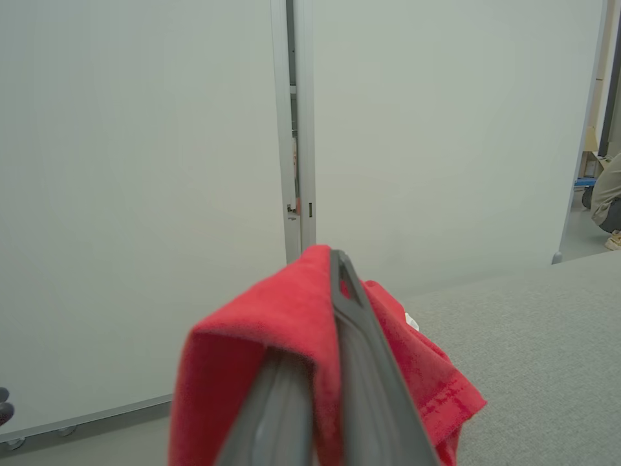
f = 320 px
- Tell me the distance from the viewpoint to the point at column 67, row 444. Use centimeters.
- around 69.0 centimetres
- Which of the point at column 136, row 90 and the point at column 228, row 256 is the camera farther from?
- the point at column 228, row 256
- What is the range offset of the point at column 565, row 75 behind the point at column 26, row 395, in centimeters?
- around 27.4 centimetres
